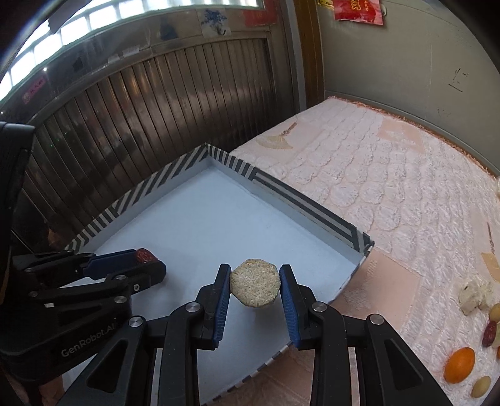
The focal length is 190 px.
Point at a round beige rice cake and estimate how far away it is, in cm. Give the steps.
Location: (255, 287)
Endpoints: (255, 258), (255, 308)
Span in the image = 308 - 258 = 50 px
Physical span ≈ 3.0 cm
Distance = focal length × physical span / span in the image = 190 × 3.0 / 50 = 11.4 cm
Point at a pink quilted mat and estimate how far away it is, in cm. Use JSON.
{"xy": [391, 175], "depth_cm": 19.9}
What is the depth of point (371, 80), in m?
0.398
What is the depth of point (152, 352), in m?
0.059
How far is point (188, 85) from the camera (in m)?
0.295
